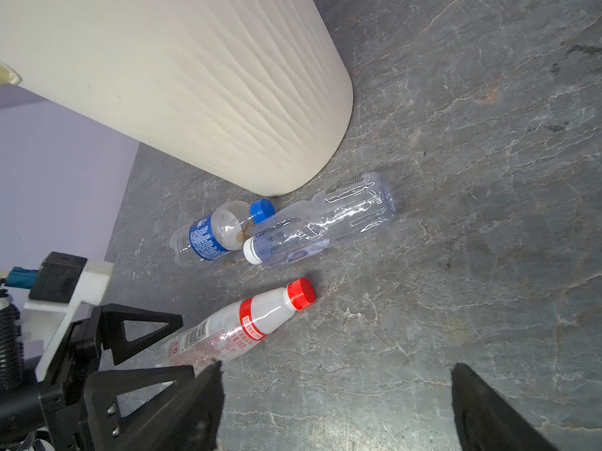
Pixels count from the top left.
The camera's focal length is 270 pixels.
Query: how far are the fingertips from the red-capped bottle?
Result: 22.6 cm
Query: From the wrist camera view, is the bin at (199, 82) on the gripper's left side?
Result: Yes
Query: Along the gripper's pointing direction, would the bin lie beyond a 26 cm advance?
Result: No
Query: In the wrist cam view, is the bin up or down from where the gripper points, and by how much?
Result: Up: 8.9 cm
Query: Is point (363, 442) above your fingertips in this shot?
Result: No
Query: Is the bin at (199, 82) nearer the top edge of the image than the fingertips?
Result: Yes
